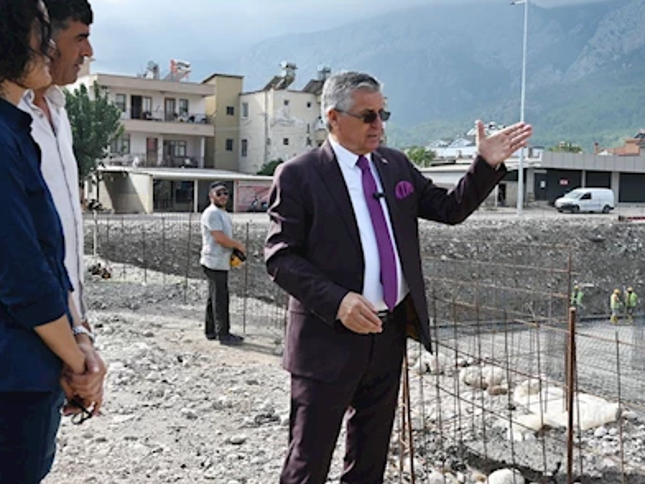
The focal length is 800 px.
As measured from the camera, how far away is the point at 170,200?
3501cm

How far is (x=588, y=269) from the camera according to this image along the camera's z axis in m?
24.7

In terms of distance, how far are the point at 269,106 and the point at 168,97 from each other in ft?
18.2

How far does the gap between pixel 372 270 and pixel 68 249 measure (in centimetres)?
92

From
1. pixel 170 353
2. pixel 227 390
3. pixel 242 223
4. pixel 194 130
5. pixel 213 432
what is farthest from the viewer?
pixel 194 130

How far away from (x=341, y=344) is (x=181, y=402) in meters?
3.47

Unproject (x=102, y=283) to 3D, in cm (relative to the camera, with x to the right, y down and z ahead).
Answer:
(-329, 63, 1238)

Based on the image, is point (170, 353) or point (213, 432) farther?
point (170, 353)

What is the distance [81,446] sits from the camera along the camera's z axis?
4.61 metres

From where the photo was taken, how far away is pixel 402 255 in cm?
261

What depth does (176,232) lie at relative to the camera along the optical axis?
19596mm

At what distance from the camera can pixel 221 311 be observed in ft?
27.2

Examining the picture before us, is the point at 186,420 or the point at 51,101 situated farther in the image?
the point at 186,420

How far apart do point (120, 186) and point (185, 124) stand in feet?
29.9

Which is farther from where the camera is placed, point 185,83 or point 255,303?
point 185,83

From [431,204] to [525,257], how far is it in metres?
22.2

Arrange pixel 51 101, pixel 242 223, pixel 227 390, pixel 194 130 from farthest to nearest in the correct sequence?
1. pixel 194 130
2. pixel 242 223
3. pixel 227 390
4. pixel 51 101

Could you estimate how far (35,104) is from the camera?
2349 millimetres

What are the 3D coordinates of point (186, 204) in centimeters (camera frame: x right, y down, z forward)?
(-583, -161, 3525)

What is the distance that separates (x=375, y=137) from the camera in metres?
2.64

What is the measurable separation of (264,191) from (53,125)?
33.6 m

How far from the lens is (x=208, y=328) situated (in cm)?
841

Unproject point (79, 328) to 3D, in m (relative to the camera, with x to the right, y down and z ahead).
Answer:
(-0.60, 0.21, 2.05)
